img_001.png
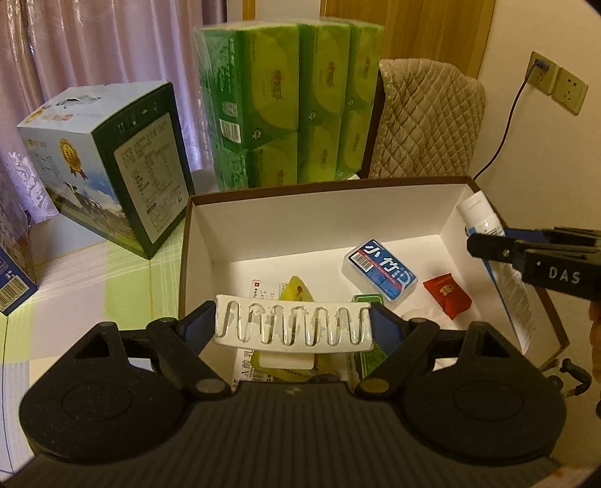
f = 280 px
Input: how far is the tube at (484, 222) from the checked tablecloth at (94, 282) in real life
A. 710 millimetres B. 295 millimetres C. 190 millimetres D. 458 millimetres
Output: D. 458 millimetres
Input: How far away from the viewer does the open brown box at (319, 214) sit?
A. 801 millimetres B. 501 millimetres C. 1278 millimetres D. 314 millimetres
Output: D. 314 millimetres
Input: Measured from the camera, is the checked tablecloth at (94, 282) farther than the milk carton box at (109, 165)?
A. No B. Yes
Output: B. Yes
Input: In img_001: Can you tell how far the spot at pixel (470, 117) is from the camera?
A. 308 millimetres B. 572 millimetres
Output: B. 572 millimetres
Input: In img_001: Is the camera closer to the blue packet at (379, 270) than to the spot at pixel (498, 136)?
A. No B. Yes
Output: B. Yes
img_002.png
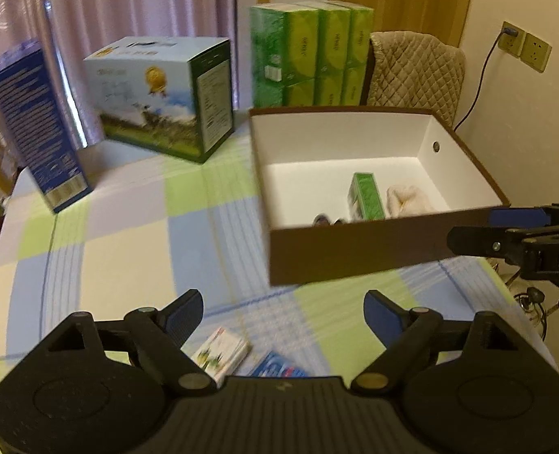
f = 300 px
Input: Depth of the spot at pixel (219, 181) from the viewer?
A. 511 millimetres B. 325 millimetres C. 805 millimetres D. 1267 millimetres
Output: A. 511 millimetres
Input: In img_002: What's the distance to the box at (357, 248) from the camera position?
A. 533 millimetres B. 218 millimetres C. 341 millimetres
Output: C. 341 millimetres
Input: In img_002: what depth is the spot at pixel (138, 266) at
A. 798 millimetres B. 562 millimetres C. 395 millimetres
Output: C. 395 millimetres
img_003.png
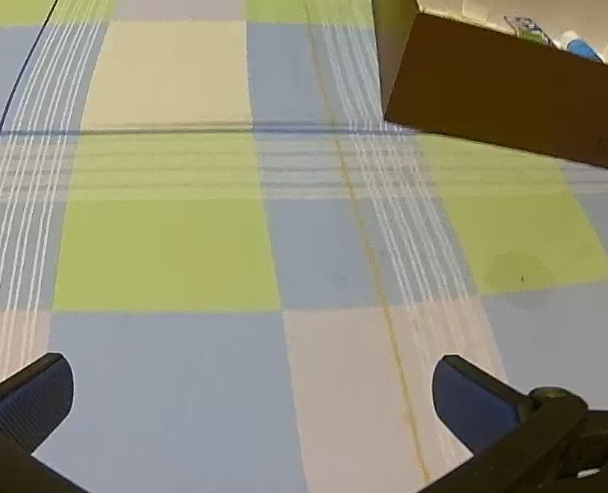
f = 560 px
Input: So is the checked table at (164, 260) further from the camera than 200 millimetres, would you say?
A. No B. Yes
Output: B. Yes
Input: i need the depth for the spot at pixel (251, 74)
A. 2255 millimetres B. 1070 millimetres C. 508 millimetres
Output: C. 508 millimetres
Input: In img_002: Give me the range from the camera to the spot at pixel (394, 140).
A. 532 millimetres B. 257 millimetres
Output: A. 532 millimetres
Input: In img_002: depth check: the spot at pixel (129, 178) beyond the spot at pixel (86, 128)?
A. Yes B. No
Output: B. No
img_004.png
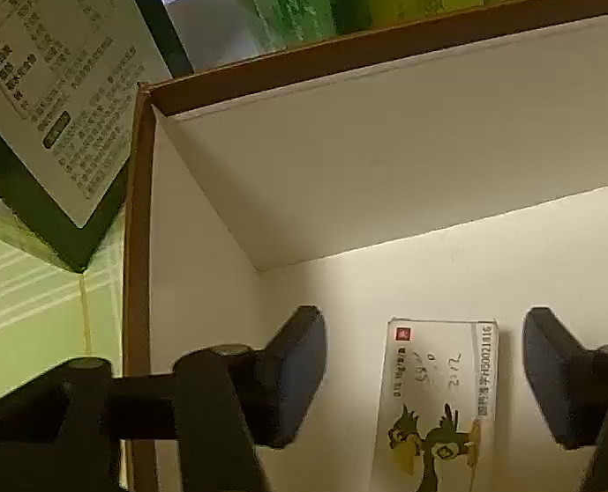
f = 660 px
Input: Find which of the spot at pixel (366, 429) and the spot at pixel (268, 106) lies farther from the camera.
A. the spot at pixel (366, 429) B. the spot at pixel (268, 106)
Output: A. the spot at pixel (366, 429)
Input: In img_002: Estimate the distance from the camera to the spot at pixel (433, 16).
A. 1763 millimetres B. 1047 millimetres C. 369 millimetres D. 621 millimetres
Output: D. 621 millimetres
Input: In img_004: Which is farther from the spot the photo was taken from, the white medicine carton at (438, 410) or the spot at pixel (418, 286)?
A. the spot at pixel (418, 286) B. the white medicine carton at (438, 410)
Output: A. the spot at pixel (418, 286)
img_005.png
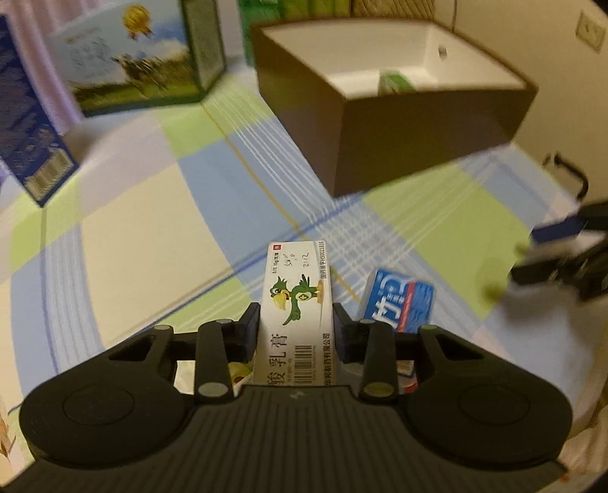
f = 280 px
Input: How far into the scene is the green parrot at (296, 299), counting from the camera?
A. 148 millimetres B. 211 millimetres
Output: A. 148 millimetres
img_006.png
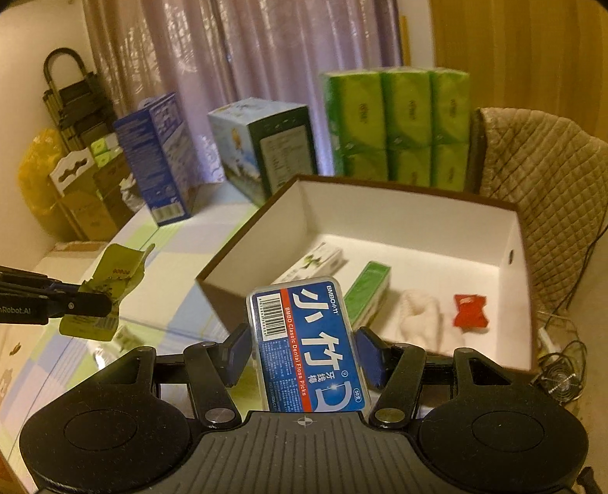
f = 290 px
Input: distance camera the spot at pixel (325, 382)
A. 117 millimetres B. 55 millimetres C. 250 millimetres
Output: A. 117 millimetres
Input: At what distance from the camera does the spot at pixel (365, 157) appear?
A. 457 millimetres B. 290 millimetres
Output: A. 457 millimetres
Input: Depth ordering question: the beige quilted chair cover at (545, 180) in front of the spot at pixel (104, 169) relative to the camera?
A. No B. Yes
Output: B. Yes
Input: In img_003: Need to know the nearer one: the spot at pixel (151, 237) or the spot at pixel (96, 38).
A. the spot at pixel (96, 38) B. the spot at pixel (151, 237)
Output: B. the spot at pixel (151, 237)
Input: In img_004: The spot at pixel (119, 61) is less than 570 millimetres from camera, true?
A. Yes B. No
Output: A. Yes
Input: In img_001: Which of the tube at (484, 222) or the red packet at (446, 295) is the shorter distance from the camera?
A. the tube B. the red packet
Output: A. the tube
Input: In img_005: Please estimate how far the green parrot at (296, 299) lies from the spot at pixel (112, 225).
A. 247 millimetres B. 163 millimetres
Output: A. 247 millimetres
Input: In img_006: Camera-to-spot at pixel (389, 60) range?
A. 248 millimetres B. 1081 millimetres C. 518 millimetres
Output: B. 1081 millimetres
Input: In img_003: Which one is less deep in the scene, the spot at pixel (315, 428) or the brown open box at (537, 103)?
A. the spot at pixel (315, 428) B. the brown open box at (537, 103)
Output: A. the spot at pixel (315, 428)
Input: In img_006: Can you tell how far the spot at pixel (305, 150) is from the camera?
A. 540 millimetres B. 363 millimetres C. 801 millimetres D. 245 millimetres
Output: A. 540 millimetres
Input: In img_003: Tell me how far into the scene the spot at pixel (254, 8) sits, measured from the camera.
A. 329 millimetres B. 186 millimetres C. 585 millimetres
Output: C. 585 millimetres
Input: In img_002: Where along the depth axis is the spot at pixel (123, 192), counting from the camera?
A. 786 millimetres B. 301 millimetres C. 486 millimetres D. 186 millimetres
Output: C. 486 millimetres
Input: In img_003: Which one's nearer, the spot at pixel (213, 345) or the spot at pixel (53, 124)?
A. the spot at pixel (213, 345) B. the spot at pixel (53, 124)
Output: A. the spot at pixel (213, 345)
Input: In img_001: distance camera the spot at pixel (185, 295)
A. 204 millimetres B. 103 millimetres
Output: A. 204 millimetres
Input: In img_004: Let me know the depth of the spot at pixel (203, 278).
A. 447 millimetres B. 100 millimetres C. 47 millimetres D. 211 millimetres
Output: D. 211 millimetres
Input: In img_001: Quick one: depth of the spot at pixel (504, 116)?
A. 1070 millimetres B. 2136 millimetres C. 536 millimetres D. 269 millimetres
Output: C. 536 millimetres
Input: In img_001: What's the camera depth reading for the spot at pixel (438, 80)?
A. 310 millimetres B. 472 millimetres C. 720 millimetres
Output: B. 472 millimetres
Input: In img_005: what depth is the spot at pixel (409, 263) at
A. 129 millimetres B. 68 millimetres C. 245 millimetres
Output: C. 245 millimetres
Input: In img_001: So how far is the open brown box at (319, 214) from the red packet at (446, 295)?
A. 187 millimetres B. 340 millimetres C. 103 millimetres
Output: A. 187 millimetres
